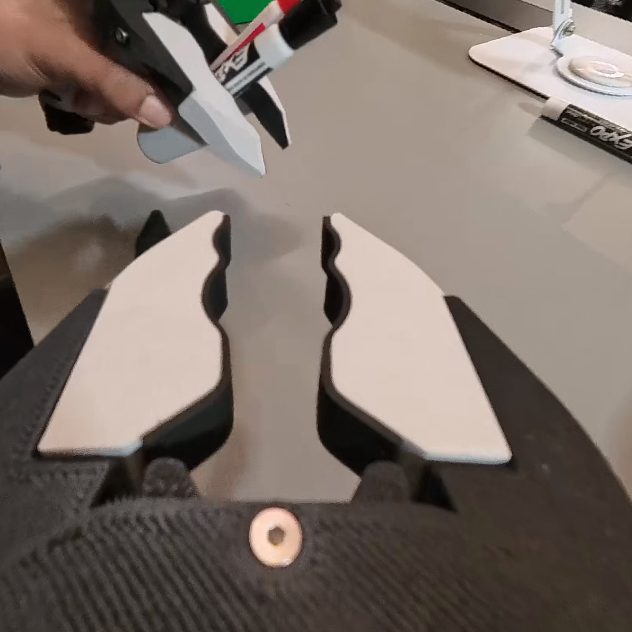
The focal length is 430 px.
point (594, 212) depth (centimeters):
31
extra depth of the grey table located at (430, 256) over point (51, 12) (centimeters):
10
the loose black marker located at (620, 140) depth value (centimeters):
35
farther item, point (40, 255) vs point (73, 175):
point (73, 175)
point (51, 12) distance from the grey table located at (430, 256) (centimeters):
25
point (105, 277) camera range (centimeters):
23
